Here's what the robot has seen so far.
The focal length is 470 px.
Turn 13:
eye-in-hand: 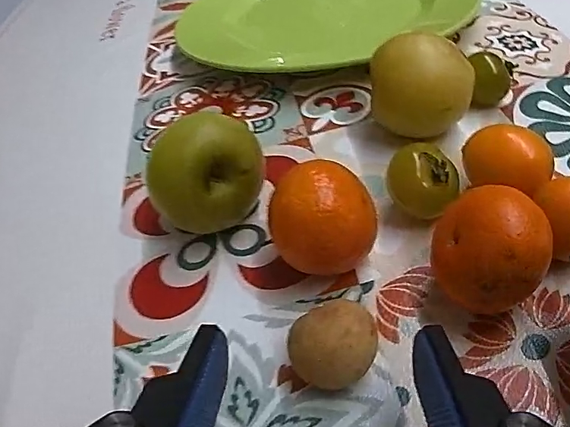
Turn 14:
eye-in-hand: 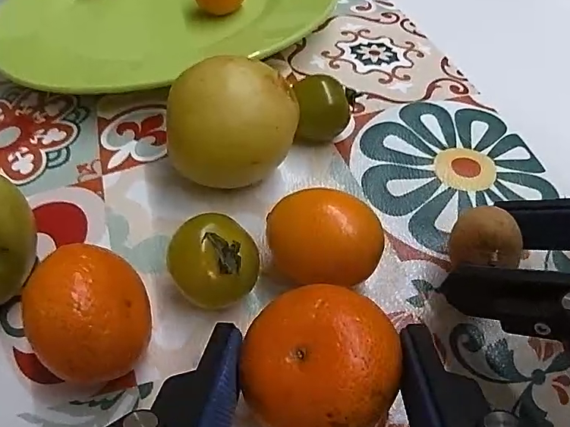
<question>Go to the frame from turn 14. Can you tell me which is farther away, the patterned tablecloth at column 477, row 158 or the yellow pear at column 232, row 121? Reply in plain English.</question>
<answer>the patterned tablecloth</answer>
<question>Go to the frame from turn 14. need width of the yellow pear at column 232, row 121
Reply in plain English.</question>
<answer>4.7cm, roughly.</answer>
